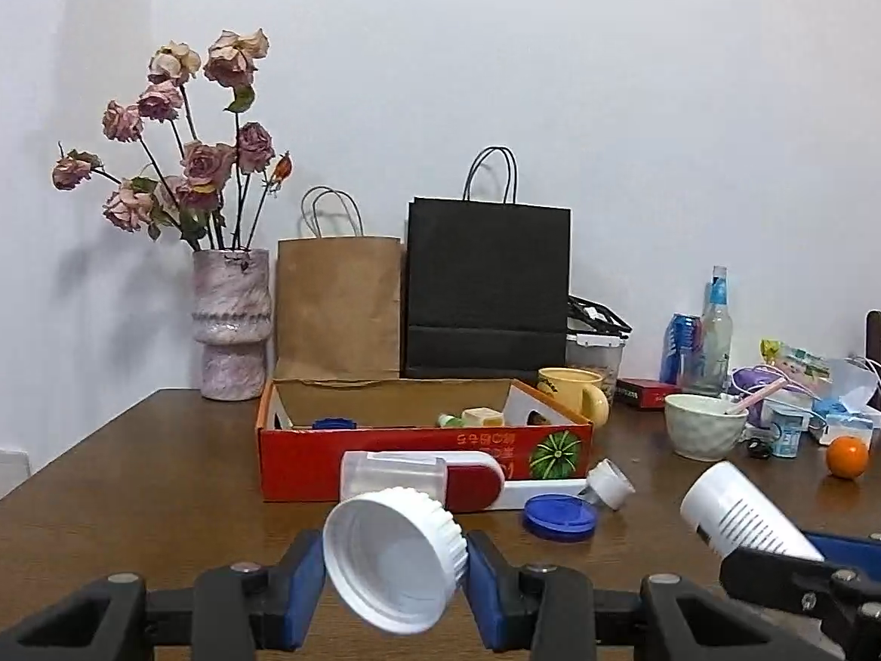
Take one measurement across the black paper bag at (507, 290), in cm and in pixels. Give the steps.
Actual size ≈ 25.7 cm
Edge pixels: (404, 287), (568, 292)
Apparent size = sqrt((568 - 404)^2 + (292 - 287)^2) = 164 px
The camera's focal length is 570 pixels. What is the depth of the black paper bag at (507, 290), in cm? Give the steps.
Distance = focal length * actual size / apparent size = 570 * 25.7 / 164 = 89.3 cm
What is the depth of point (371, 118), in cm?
87.9
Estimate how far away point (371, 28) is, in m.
0.837
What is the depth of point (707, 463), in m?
0.643
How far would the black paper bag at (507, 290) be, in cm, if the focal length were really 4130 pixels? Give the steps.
Distance = focal length * actual size / apparent size = 4130 * 25.7 / 164 = 647.2 cm
